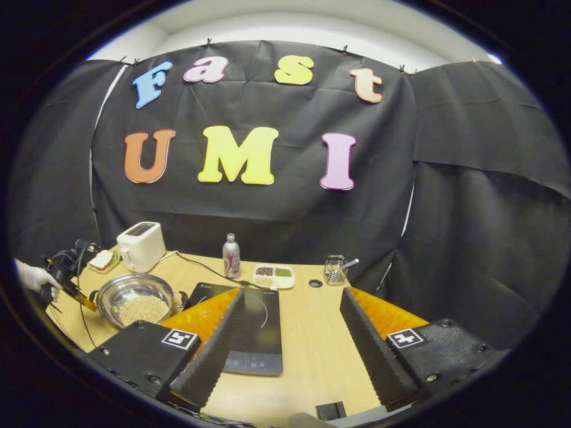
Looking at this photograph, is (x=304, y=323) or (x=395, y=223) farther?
(x=395, y=223)

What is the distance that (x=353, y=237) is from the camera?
879mm

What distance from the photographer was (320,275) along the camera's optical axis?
715 millimetres

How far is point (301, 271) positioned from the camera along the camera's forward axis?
73.5cm

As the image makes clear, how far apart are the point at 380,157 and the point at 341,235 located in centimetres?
46.3

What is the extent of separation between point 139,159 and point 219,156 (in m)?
0.462

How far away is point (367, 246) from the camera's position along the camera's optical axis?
879 millimetres

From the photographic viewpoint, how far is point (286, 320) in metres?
0.462

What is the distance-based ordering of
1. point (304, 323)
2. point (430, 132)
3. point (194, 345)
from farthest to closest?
point (430, 132), point (304, 323), point (194, 345)

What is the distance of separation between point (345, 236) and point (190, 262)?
28.31 inches

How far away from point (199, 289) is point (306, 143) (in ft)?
2.566

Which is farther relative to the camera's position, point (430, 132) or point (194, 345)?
point (430, 132)

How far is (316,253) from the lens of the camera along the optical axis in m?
0.910

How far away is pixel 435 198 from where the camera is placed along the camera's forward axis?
645 mm

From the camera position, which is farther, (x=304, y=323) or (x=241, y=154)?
(x=241, y=154)

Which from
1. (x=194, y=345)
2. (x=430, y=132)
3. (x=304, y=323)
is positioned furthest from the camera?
(x=430, y=132)

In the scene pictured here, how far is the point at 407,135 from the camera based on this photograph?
74.9 cm

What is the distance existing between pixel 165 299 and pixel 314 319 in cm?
44.1

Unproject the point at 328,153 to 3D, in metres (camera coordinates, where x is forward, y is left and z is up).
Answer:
(0.808, -0.189, 0.308)

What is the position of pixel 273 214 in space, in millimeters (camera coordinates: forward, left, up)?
(865, 52, -1)

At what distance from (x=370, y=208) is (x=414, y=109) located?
27.45 inches

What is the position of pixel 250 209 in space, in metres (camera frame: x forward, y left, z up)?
(0.863, 0.158, 0.023)

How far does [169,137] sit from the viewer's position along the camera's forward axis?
0.752 m
